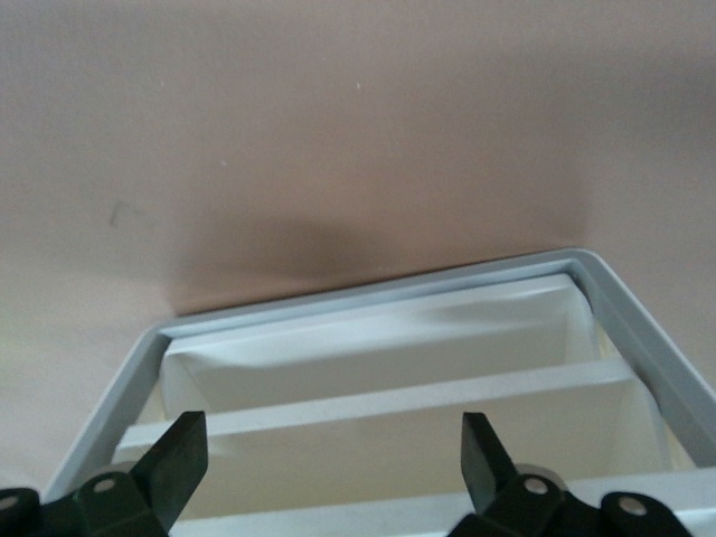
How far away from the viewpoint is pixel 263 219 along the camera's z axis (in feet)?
0.804

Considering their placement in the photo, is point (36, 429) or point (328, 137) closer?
point (328, 137)

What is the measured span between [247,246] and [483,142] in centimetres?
14.3

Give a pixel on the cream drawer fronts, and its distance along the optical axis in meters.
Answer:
(391, 448), 0.233 meters

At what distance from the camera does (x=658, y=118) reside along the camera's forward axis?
0.674ft

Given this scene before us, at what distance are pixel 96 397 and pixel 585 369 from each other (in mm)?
353

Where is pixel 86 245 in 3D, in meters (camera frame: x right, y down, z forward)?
(-0.166, -0.017, 0.259)

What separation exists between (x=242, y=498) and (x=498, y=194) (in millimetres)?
233

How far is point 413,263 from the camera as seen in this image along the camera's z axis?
0.260 m

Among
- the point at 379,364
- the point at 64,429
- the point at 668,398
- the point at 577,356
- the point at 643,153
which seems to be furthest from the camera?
the point at 64,429

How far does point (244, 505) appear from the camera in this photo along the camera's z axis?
266mm

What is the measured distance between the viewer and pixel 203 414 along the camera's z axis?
0.147m

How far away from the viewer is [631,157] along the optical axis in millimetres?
217

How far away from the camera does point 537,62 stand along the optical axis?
0.633 ft

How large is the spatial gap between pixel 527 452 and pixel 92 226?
27.5cm

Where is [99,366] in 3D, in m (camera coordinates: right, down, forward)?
(-0.198, 0.070, 0.324)

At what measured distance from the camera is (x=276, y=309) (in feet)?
0.887
